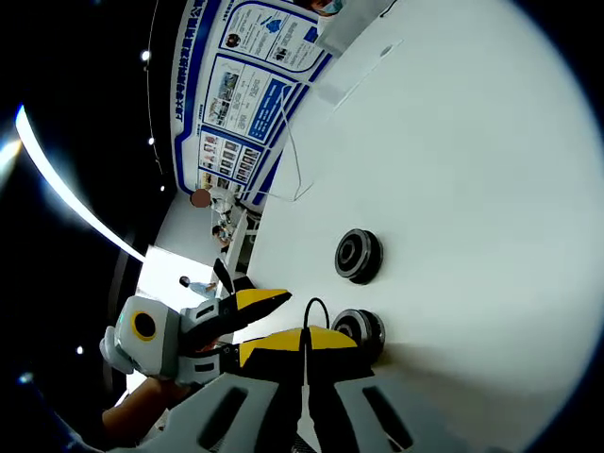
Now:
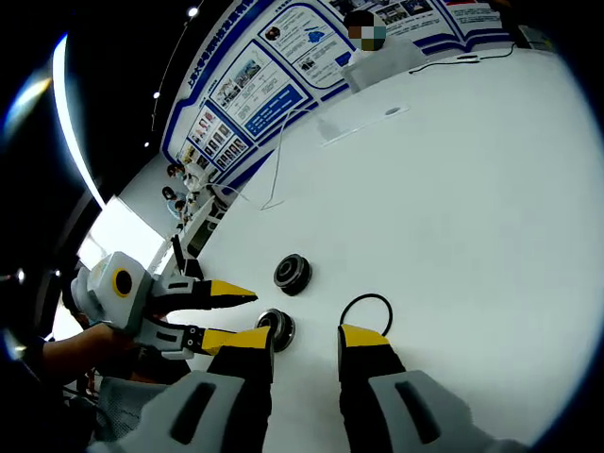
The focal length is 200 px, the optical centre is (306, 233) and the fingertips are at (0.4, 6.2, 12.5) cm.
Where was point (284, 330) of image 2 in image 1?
[371, 331]
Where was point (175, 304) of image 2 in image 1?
[211, 333]
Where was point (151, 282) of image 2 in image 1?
[179, 318]
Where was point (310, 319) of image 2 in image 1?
[396, 307]
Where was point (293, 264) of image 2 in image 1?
[357, 243]
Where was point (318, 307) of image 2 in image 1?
[402, 288]
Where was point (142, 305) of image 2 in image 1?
[174, 344]
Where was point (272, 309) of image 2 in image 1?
[347, 310]
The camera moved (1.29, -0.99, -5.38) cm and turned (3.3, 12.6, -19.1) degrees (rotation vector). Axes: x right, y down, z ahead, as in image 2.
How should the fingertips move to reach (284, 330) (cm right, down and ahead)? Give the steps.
Same point in image 1: (371, 331)
Lens distortion: too large to triangulate
Depth by eye ≈ 16.6 cm
Right of the camera ≈ -2.0 cm
Down from the camera ≈ 8.7 cm
Offset = (right, down, depth) − fingertips = (-2.0, 8.7, 16.6) − (0.4, 6.2, 12.5) = (-2.4, 2.5, 4.1) cm
Between the fingers? no
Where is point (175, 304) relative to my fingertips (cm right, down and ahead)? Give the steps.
Same point in image 1: (211, 333)
Lens distortion: too large to triangulate
Depth by eye ≈ 17.4 cm
Right of the camera ≈ -14.3 cm
Down from the camera ≈ 7.7 cm
Offset = (right, down, depth) − fingertips = (-14.3, 7.7, 17.4) − (0.4, 6.2, 12.5) = (-14.7, 1.5, 4.9) cm
Between the fingers? no
